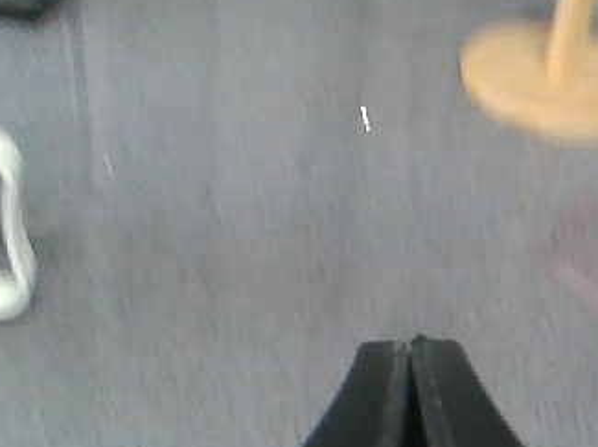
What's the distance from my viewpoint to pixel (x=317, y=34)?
Roughly 0.633m

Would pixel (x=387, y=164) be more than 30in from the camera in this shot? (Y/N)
N

